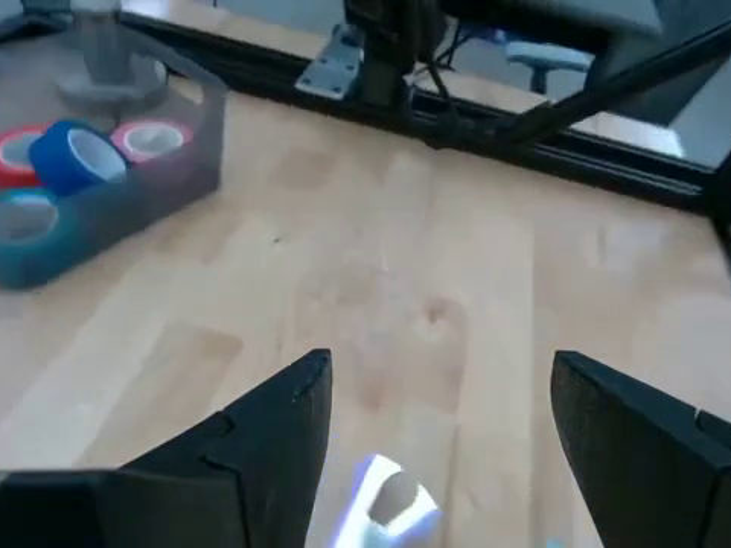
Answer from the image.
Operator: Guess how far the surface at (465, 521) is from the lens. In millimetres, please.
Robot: 254 millimetres.
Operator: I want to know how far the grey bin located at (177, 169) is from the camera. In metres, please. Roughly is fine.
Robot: That's 0.36 metres.
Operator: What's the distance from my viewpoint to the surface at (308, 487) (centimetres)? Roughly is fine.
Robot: Its depth is about 9 centimetres.
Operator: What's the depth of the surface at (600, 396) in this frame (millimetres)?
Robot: The depth is 81 millimetres.
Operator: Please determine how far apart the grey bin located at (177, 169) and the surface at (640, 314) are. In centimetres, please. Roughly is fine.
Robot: About 37 centimetres, straight-line.
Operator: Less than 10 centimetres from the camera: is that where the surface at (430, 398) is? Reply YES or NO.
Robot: NO
